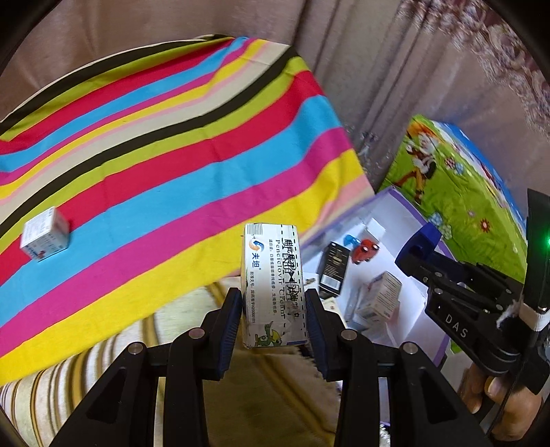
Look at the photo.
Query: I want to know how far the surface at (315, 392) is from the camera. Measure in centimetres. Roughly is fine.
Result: 11 centimetres
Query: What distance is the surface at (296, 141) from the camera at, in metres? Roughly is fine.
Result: 0.29 metres
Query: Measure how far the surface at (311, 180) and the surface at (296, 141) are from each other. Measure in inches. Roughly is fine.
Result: 3 inches
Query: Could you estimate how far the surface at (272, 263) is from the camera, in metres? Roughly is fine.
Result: 0.12 metres
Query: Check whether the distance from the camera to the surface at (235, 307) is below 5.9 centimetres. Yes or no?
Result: No
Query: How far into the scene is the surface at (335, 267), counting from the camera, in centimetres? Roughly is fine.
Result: 31 centimetres
